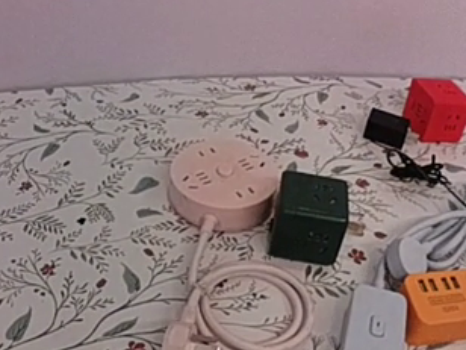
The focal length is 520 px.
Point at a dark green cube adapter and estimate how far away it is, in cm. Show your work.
Pixel: (309, 225)
Edges: (302, 261), (317, 176)
Size in the image = √((317 − 302)² + (261 − 176)²) = 86 px
True size ≈ 7.1 cm
Depth = focal length × true size / size in the image = 520 × 7.1 / 86 = 42.9 cm
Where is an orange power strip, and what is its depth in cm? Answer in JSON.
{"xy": [463, 303], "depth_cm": 35.8}
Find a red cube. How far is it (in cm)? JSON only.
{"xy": [438, 111], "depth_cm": 54.1}
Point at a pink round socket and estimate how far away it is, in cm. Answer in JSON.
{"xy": [221, 179], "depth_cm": 45.9}
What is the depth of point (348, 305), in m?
0.368
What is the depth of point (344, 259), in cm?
43.1
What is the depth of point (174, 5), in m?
0.591
